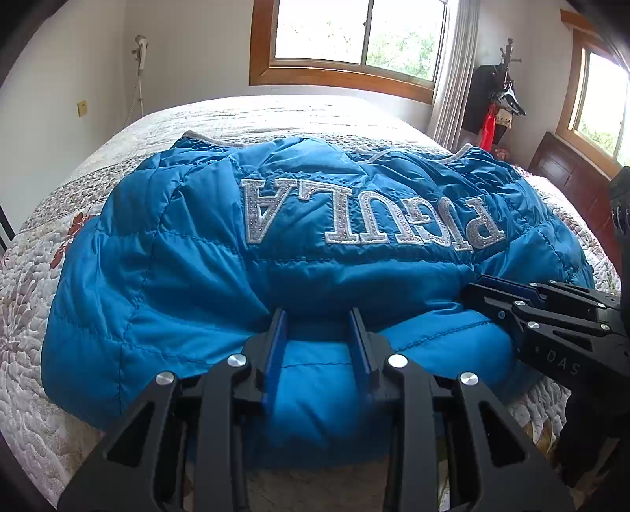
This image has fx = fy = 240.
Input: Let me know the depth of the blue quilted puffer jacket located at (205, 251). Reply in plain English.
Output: I'd say 4.6 inches.
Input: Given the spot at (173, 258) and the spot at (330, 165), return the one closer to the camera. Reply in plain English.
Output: That would be the spot at (173, 258).
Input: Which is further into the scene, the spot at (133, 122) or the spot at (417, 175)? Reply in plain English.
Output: The spot at (133, 122) is further away.
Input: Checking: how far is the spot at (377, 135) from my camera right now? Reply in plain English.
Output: It's 17.7 inches away.
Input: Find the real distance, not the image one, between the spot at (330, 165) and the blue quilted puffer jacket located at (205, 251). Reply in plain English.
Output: Approximately 4.4 inches.
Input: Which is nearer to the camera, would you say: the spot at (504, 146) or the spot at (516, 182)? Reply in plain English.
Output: Going with the spot at (516, 182).
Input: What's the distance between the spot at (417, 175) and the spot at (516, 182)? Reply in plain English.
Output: Somewhere around 5.7 inches.
